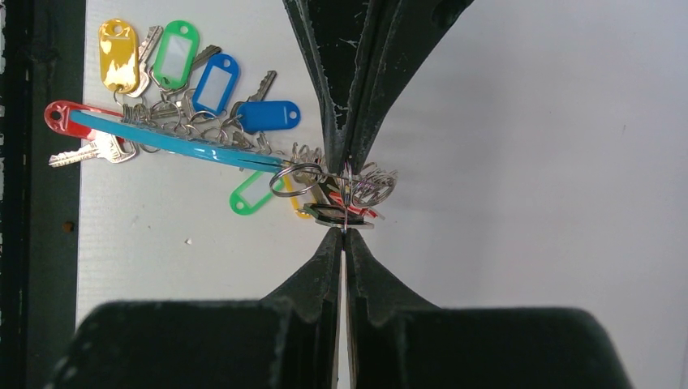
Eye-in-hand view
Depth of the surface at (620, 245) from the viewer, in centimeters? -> 41
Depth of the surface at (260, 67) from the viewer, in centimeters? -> 27
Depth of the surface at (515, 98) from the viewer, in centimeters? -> 35
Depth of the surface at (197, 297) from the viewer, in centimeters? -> 27
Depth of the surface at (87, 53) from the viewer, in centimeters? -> 23
